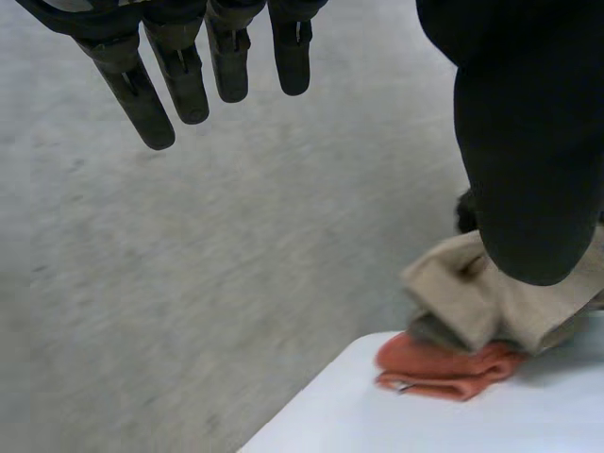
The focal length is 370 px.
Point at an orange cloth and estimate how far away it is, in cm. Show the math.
Location: (444, 363)
Endpoints: (374, 361), (512, 374)
Size in the image = √((512 - 374)² + (374 - 361)²) = 139 px
Real size ≈ 22.2 cm
Distance from the camera = focal length × real size / size in the image = 370 × 22.2 / 139 = 59.1 cm
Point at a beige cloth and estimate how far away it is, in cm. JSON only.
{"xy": [471, 293], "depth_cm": 53.0}
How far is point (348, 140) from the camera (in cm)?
117.5
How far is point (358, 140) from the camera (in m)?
1.212
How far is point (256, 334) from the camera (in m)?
0.760
